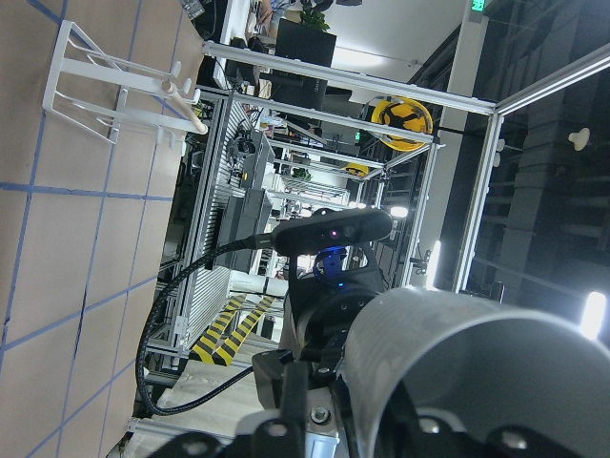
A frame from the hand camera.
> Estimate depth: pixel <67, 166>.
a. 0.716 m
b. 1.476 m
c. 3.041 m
a.
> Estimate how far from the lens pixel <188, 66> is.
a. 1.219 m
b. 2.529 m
a.
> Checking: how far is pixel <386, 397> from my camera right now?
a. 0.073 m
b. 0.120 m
b.
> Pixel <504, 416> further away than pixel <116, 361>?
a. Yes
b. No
b.
